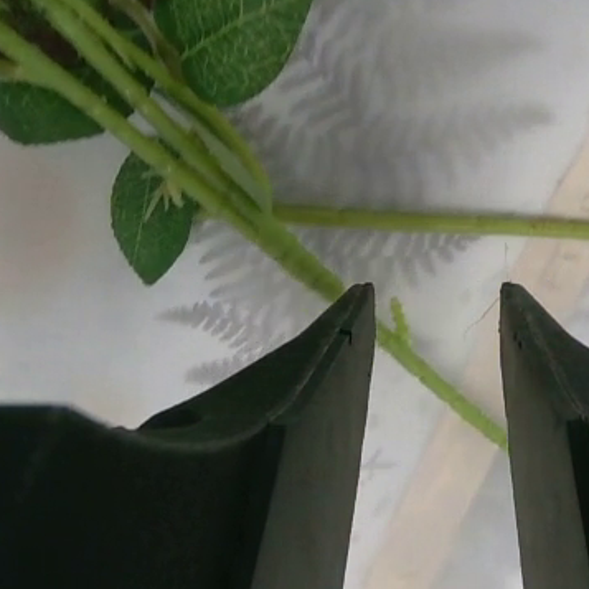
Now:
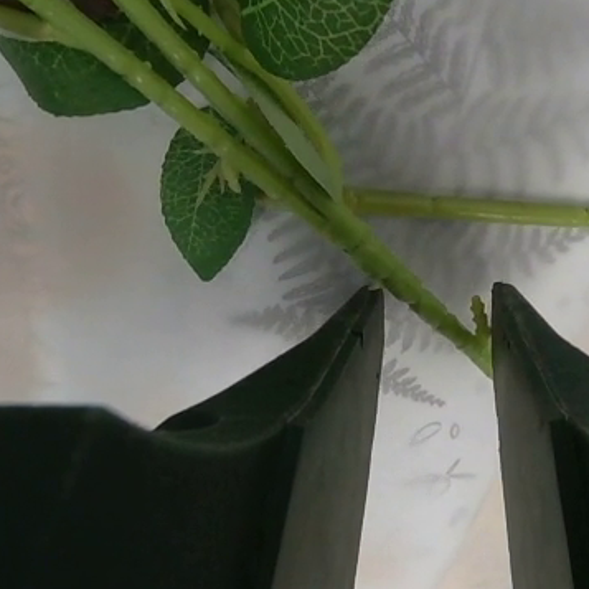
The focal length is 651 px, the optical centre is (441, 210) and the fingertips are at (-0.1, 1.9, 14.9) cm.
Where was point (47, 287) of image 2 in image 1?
out of view
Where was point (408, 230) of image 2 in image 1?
[320, 234]
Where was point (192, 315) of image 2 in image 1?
[126, 314]
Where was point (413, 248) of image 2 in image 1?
[325, 250]
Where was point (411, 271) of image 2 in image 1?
[333, 273]
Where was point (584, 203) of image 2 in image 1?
[476, 211]
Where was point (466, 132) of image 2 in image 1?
[366, 145]
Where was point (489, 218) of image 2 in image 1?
[392, 222]
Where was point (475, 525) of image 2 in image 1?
[400, 515]
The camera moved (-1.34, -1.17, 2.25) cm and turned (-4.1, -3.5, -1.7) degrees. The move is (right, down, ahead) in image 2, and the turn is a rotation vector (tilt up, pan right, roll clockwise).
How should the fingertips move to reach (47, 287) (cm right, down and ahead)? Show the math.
Match in image 1: out of view, so can't triangulate
Depth ~ 13.2 cm
Right of the camera = (x - centre x) * depth / focal length = (47 - 441) * 13.2 / 651 = -8.0 cm
Down from the camera = (y - centre y) * depth / focal length = (287 - 210) * 13.2 / 651 = 1.6 cm
Offset = (right, down, depth) - fingertips = (-8.0, 1.6, 13.2) - (-0.1, 1.9, 14.9) = (-7.9, -0.3, -1.7) cm
Between the fingers? no
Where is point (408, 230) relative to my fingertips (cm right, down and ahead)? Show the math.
Match in image 1: (320, 234)
Lens distortion: small
Without the rotation = (320, 234) rotated by (4.1, 3.5, 1.7) degrees = (361, 184)
Parallax in x = 361 - 408 = -47 px
Pixels from centre = 361 - 441 = -80 px
Depth = (focal length * move right - pixels from centre * move ahead) / parallax = (651 * (-1.34) - (-80) * 2.25) / (-47) = (-872.34 - (-180)) / (-47) = -692.34 / (-47) = 14.7 cm
Right of the camera = (x - centre x) * depth / focal length = (408 - 441) * 14.7 / 651 = -0.7 cm
Down from the camera = (y - centre y) * depth / focal length = (230 - 210) * 14.7 / 651 = 0.5 cm
Offset = (right, down, depth) - fingertips = (-0.7, 0.5, 14.7) - (-0.1, 1.9, 14.9) = (-0.6, -1.4, -0.2) cm
Between the fingers? maybe
